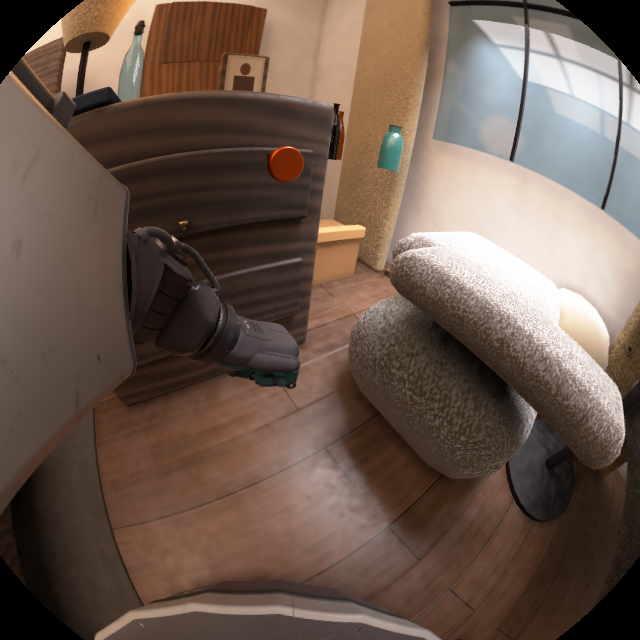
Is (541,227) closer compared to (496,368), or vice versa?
(496,368)

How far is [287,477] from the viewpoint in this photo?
0.508 metres

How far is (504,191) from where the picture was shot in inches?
29.93

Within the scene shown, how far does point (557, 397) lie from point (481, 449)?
232 mm

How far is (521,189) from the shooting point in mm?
685

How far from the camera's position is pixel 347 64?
106.1 centimetres

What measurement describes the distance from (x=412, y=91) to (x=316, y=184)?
91.5 cm

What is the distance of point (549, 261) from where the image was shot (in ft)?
2.253

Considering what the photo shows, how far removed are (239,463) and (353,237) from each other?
1060mm

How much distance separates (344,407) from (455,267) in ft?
1.677

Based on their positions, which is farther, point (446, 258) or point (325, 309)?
point (325, 309)

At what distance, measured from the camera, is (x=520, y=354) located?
9.51 inches

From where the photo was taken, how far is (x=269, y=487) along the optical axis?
1.578 ft

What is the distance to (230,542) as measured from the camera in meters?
0.351

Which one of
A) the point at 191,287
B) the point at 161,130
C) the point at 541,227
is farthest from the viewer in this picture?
the point at 541,227

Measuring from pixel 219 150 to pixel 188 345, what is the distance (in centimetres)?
37.9

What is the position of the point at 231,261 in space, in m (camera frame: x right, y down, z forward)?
(-0.205, -0.135, 0.518)

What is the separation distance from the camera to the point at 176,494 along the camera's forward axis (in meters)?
0.410

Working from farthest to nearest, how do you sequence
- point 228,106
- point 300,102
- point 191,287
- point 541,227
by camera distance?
1. point 541,227
2. point 300,102
3. point 228,106
4. point 191,287

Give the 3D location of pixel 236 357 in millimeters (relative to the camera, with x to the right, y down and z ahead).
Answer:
(-80, 36, 217)

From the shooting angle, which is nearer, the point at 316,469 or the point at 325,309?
the point at 316,469

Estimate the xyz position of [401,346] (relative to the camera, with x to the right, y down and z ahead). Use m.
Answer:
(0.185, 0.060, 0.522)

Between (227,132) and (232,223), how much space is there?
19.3 cm
